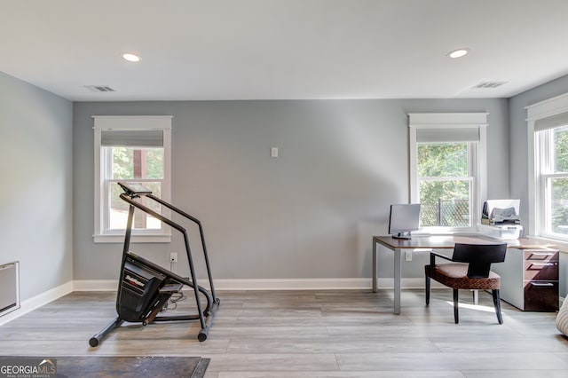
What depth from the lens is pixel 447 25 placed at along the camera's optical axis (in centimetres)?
202

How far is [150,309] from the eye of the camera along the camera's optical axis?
261cm

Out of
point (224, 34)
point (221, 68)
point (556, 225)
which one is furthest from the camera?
point (556, 225)

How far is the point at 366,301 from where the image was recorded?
3.22 m

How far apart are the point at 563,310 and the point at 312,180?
2668mm

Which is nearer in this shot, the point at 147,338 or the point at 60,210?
the point at 147,338

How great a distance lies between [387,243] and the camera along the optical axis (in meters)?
3.06

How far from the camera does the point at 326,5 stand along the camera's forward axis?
180cm

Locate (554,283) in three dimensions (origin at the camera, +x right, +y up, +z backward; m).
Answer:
(2.75, -0.96, -2.85)

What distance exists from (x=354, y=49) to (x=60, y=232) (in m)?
3.91

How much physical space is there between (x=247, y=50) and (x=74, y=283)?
3.62 metres

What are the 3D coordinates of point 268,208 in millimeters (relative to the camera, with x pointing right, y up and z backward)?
(-204, -262, -3670)

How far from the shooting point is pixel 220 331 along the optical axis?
254cm

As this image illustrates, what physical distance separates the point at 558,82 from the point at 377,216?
240 cm

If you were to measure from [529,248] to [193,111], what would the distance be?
4.11 metres

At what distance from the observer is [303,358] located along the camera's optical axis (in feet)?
6.97

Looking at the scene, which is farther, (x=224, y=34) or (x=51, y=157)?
(x=51, y=157)

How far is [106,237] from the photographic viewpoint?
3.62m

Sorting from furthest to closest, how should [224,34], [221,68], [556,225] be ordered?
[556,225]
[221,68]
[224,34]

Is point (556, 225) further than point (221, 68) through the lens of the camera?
Yes

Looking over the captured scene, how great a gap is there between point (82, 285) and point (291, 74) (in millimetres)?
3694

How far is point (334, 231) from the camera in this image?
12.0 feet

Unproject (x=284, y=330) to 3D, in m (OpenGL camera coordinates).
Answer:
(0.00, -1.29, -2.56)
